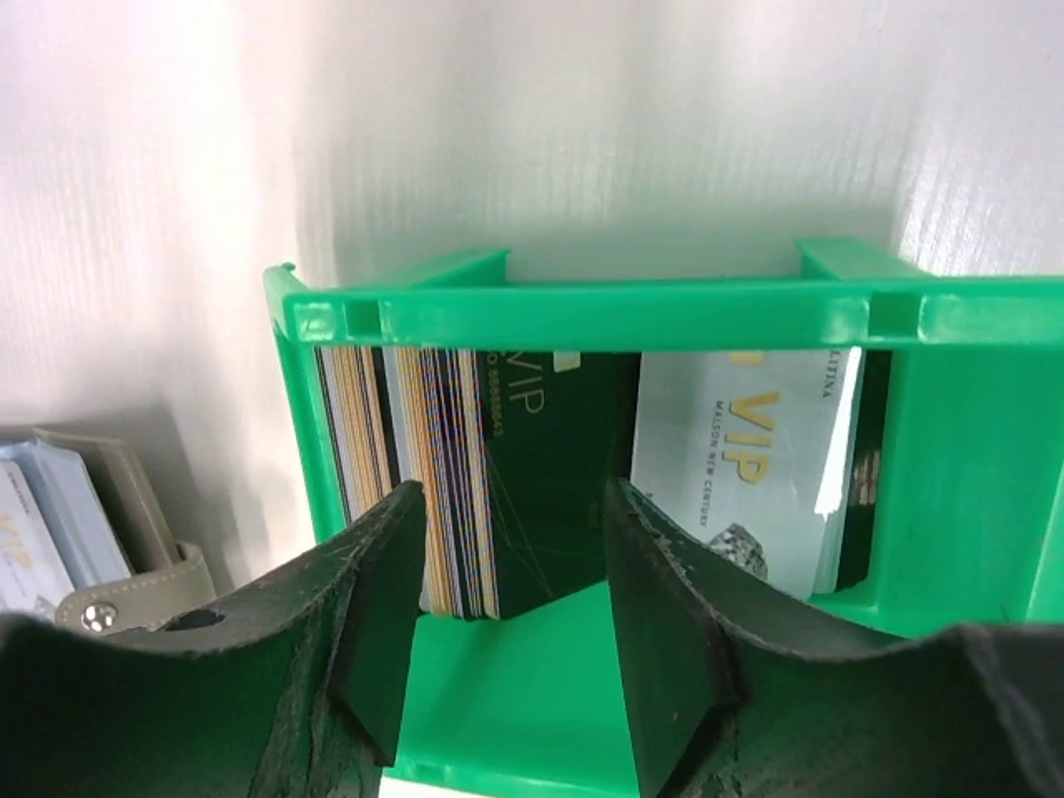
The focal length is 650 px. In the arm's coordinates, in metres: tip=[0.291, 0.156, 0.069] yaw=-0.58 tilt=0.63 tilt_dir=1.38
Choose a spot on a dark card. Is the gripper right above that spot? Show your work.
Dark card: pixel (557, 456)
Going straight down, the gripper lands at: (544, 451)
Gap right in the picture ≈ 0.003 m
Gap up in the picture ≈ -0.003 m
Picture right, in the arm's axes = (cos(yaw), sin(yaw)) = (cos(-0.58), sin(-0.58)) = (0.836, -0.548)
Picture up, in the arm's axes = (-sin(yaw), cos(yaw)) = (0.548, 0.836)
Move = gap right × picture right + gap up × picture up = 0.003 × (0.836, -0.548) + (-0.003) × (0.548, 0.836) = (0.001, -0.004) m
Goal = tip + move = (0.291, 0.156) + (0.001, -0.004) = (0.292, 0.152) m
Distance to move = √(0.001² + (-0.004)²) = 0.004 m
Lined up (within 0.02 m)? 0.004 < 0.02, so yes
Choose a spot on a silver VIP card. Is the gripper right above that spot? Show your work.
Silver VIP card: pixel (748, 449)
Going straight down, the gripper lands at: (544, 451)
Gap right in the picture ≈ 0.054 m
Gap up in the picture ≈ 0.000 m
Picture right, in the arm's axes = (cos(yaw), sin(yaw)) = (cos(-0.58), sin(-0.58)) = (0.836, -0.548)
Picture up, in the arm's axes = (-sin(yaw), cos(yaw)) = (0.548, 0.836)
Move = gap right × picture right + gap up × picture up = 0.054 × (0.836, -0.548) + 0.000 × (0.548, 0.836) = (0.045, -0.030) m
Goal = tip + move = (0.291, 0.156) + (0.045, -0.030) = (0.336, 0.126) m
Distance to move = √(0.045² + (-0.030)²) = 0.054 m
Lined up (within 0.02 m)? 0.054 ≥ 0.02, so no
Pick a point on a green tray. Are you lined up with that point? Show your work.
Green tray: pixel (665, 308)
Going straight down, the gripper lands at: (544, 451)
Gap right in the picture ≈ 0.033 m
Gap up in the picture ≈ 0.047 m
Picture right, in the arm's axes = (cos(yaw), sin(yaw)) = (cos(-0.58), sin(-0.58)) = (0.836, -0.548)
Picture up, in the arm's axes = (-sin(yaw), cos(yaw)) = (0.548, 0.836)
Move = gap right × picture right + gap up × picture up = 0.033 × (0.836, -0.548) + 0.047 × (0.548, 0.836) = (0.053, 0.021) m
Goal = tip + move = (0.291, 0.156) + (0.053, 0.021) = (0.344, 0.177) m
Distance to move = √(0.053² + 0.021²) = 0.057 m
Lined up (within 0.02 m)? 0.057 ≥ 0.02, so no
